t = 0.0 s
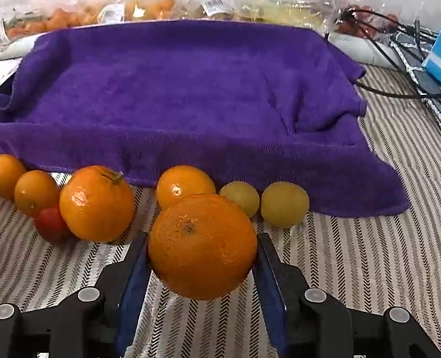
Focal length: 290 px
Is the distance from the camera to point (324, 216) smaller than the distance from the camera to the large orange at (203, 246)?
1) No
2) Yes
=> 1) No
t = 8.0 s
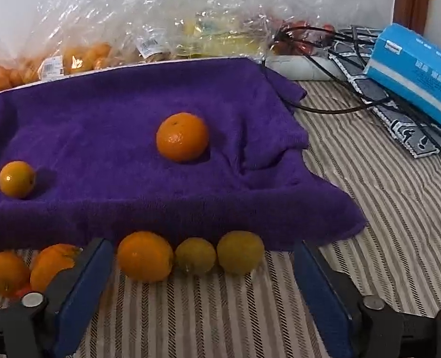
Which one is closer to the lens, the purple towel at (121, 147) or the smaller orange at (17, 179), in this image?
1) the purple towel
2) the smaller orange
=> 2) the smaller orange
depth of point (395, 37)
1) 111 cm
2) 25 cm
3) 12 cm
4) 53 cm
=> 2) 25 cm
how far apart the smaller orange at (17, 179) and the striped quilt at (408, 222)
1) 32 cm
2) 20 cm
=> 1) 32 cm
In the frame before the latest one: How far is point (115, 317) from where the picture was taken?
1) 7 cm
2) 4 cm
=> 1) 7 cm
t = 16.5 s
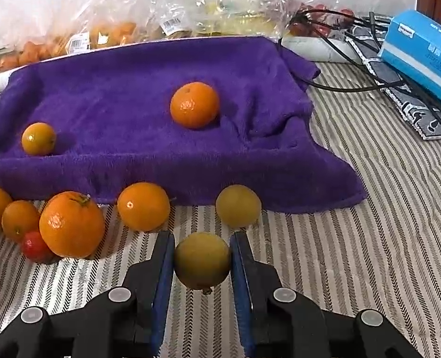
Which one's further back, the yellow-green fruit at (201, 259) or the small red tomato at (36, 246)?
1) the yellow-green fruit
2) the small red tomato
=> 2) the small red tomato
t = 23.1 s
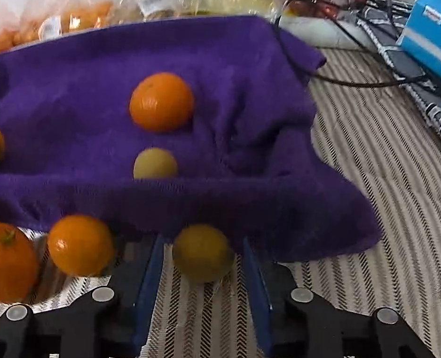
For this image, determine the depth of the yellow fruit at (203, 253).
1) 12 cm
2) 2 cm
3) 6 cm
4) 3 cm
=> 1) 12 cm
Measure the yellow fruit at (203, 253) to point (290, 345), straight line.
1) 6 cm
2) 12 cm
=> 1) 6 cm
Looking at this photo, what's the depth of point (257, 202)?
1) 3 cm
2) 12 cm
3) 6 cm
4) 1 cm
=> 2) 12 cm
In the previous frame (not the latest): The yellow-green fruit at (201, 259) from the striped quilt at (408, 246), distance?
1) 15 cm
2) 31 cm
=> 1) 15 cm
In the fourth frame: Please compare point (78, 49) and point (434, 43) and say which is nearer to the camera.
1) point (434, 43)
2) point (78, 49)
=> 1) point (434, 43)
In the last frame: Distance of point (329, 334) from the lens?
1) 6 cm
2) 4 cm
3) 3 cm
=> 1) 6 cm
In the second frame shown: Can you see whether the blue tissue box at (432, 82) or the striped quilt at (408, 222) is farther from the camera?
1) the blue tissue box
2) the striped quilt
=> 1) the blue tissue box
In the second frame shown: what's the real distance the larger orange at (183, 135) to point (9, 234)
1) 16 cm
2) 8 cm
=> 1) 16 cm
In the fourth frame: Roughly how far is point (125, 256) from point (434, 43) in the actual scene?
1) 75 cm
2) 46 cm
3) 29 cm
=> 3) 29 cm
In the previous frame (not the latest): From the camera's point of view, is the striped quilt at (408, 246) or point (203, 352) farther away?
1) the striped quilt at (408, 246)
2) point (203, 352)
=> 1) the striped quilt at (408, 246)
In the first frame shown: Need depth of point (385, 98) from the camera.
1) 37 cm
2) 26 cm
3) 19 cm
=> 2) 26 cm
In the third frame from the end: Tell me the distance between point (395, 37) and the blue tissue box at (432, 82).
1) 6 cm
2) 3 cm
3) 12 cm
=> 1) 6 cm
